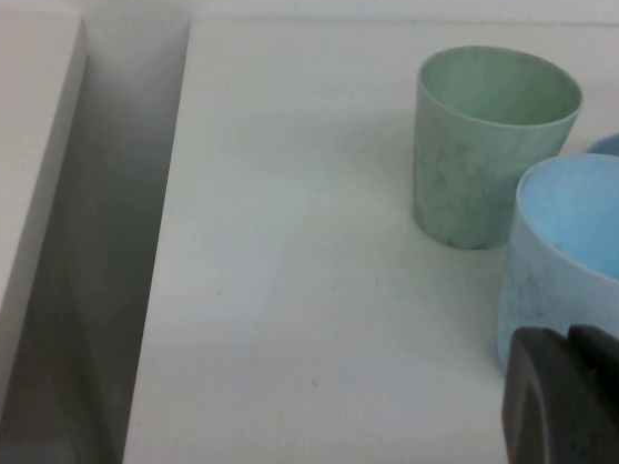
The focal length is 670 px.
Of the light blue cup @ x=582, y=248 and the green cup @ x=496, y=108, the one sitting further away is the green cup.
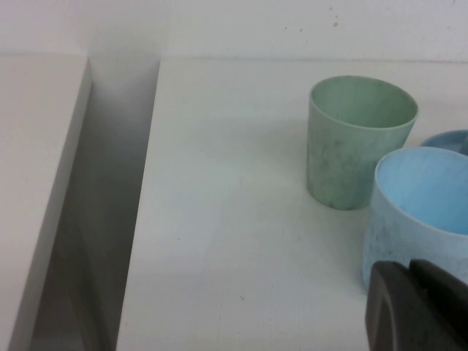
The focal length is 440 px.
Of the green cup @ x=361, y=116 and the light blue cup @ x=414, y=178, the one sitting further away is the green cup.
